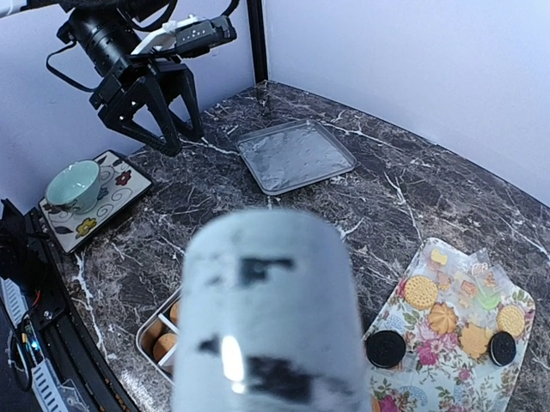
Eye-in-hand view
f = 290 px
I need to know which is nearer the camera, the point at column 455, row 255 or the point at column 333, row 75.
the point at column 455, row 255
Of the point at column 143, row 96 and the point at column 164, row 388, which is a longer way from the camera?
the point at column 164, row 388
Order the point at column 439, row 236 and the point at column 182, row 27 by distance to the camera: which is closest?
the point at column 182, row 27
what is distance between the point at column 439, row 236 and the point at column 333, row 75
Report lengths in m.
about 0.483 m
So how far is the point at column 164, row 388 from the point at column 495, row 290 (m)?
about 0.446 m
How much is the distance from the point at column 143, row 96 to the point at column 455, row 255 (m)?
about 0.437 m
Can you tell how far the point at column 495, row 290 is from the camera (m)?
about 0.309 m
